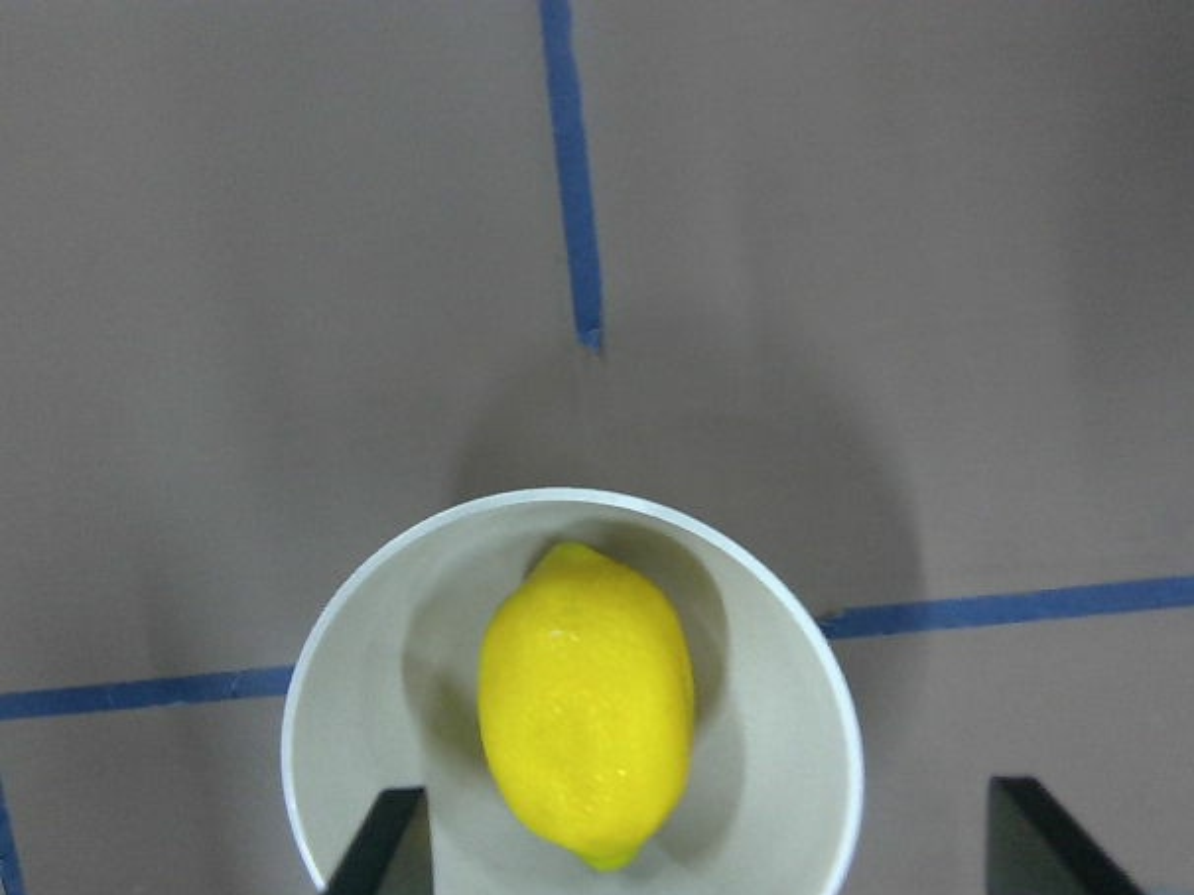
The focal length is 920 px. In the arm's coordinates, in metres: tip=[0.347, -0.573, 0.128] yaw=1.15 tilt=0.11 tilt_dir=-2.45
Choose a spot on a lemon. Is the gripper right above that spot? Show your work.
Lemon: pixel (584, 675)
Spot straight below the gripper: (714, 630)
Gap right in the image: about -0.033 m
Gap up in the image: about 0.001 m
Image right, in the arm's axes = (cos(yaw), sin(yaw)) = (cos(1.15), sin(1.15)) = (0.408, 0.913)
Image up, in the arm's axes = (-sin(yaw), cos(yaw)) = (-0.913, 0.408)
Move = gap right * image right + gap up * image up = -0.033 * (0.408, 0.913) + 0.001 * (-0.913, 0.408) = (-0.014, -0.030) m
New position = tip + move = (0.347, -0.573) + (-0.014, -0.030) = (0.333, -0.603) m
Length of the move = sqrt((-0.014)^2 + (-0.030)^2) = 0.033 m
Lined up (within 0.02 m)? 0.033 >= 0.02, so no
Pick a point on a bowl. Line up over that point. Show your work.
Bowl: pixel (745, 866)
Spot straight below the gripper: (714, 630)
Gap right in the image: about 0.008 m
Gap up in the image: about -0.065 m
Image right, in the arm's axes = (cos(yaw), sin(yaw)) = (cos(1.15), sin(1.15)) = (0.408, 0.913)
Image up, in the arm's axes = (-sin(yaw), cos(yaw)) = (-0.913, 0.408)
Move = gap right * image right + gap up * image up = 0.008 * (0.408, 0.913) + (-0.065) * (-0.913, 0.408) = (0.063, -0.019) m
New position = tip + move = (0.347, -0.573) + (0.063, -0.019) = (0.410, -0.592) m
Length of the move = sqrt(0.063^2 + (-0.019)^2) = 0.066 m
Already lined up (within 0.02 m)? 0.066 >= 0.02, so no
